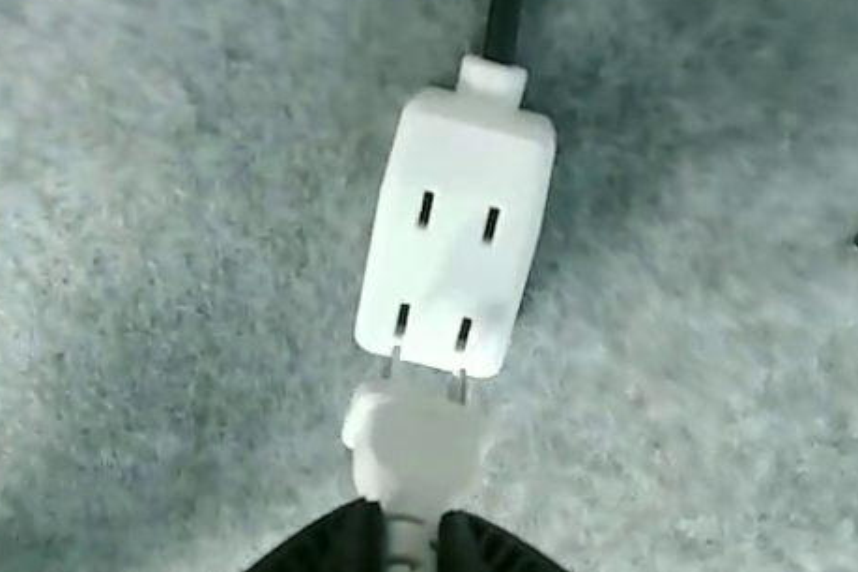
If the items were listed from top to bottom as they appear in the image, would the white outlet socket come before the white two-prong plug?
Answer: yes
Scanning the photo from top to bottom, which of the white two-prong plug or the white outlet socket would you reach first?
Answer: the white outlet socket
